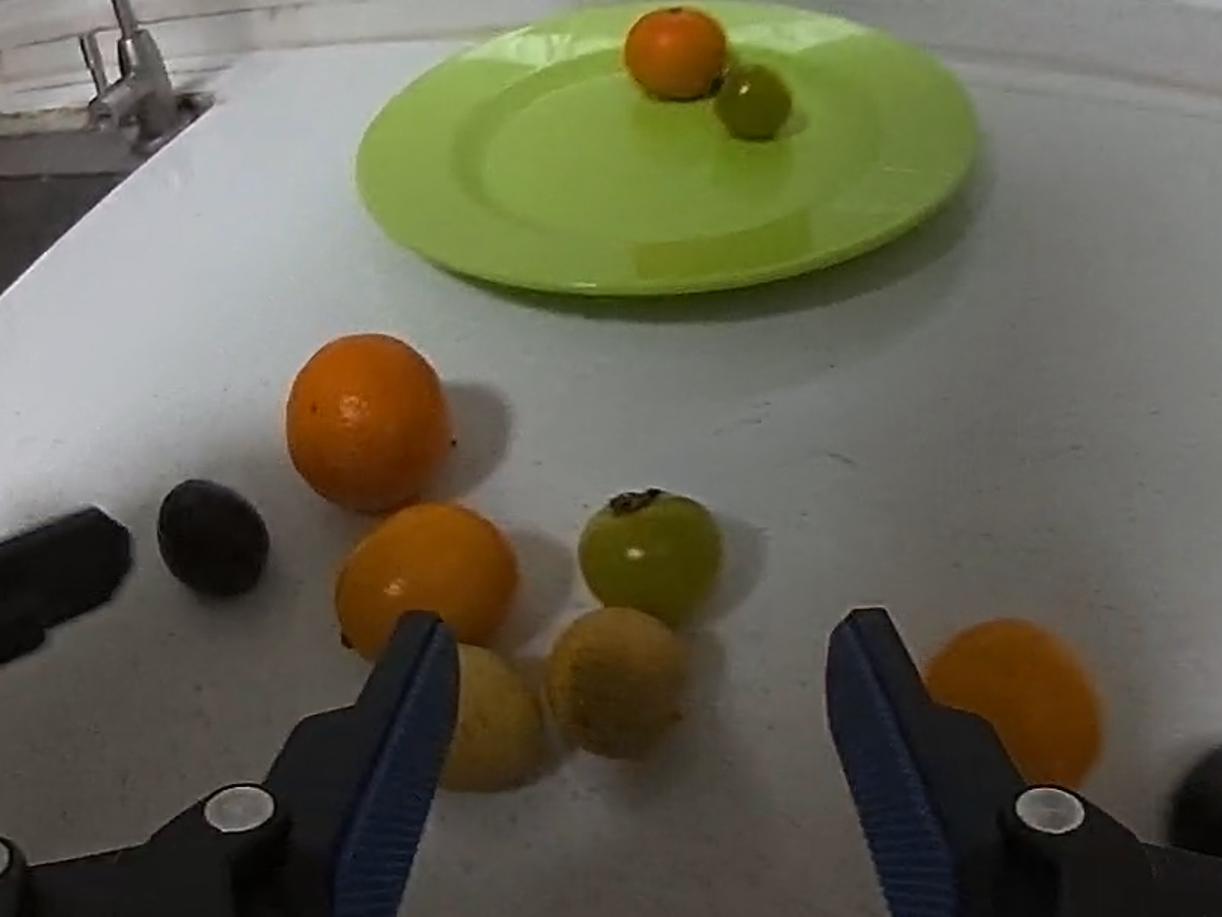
Prompt: What's bigger in reality, the tan speckled round fruit at pixel 615,674 or the orange at pixel 364,408?
Response: The orange.

Prompt: Which side of the image would the orange at pixel 364,408 move toward on its way to the green tomato at pixel 648,552, the left or the right?
Response: Right.

Prompt: Going by the picture alone, is the tan speckled round fruit at pixel 615,674 up or down from the green plate at pixel 523,162? One word.
Response: Down.

Prompt: To put the tan speckled round fruit at pixel 615,674 where the orange at pixel 364,408 is, should it go right or left in the photo?
Response: Left.

Prompt: Does the orange at pixel 364,408 need to move down or up in the image so that it reaches the green tomato at pixel 648,552?
Response: Down.

Prompt: In terms of distance from the camera, is the orange at pixel 364,408 closer or farther than the green plate at pixel 523,162?
Response: Closer.

Prompt: Does the green plate at pixel 523,162 lie farther from the camera than the tan speckled round fruit at pixel 615,674, or closer to it?
Response: Farther.

